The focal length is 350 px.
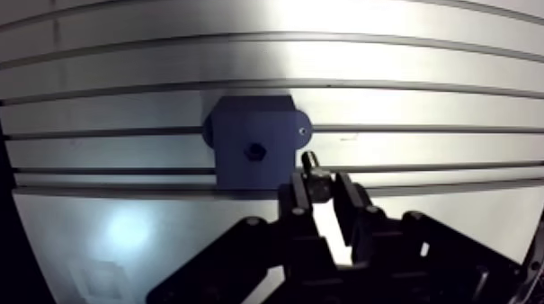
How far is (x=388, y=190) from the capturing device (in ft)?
1.316

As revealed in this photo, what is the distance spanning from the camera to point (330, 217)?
1.342 feet

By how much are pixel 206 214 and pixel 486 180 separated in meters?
0.371

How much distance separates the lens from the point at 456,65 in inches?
13.75

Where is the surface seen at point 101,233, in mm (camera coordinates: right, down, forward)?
(-228, 109, 412)

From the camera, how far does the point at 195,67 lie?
351mm

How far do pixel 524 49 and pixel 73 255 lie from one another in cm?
68.0

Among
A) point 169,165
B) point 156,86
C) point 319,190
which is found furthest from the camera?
point 169,165

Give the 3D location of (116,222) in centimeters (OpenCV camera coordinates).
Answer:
(-20.0, 9.1, 40.6)

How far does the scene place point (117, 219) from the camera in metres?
0.405

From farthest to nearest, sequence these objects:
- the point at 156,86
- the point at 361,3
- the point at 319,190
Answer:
the point at 156,86, the point at 361,3, the point at 319,190

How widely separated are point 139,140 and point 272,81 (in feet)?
0.543

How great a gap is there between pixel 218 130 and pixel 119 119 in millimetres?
145

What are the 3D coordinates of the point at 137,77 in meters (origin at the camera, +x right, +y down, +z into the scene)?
(-0.147, -0.082, 0.353)

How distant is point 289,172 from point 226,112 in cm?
8.0

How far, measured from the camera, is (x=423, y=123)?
1.227 ft

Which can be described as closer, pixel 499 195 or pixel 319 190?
pixel 319 190

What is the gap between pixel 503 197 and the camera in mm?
399

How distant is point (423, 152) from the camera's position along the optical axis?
1.270 ft

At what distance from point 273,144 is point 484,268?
9.01 inches

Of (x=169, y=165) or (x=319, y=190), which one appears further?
(x=169, y=165)

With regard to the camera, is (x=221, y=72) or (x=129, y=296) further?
(x=129, y=296)

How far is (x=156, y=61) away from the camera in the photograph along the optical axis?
1.138 ft
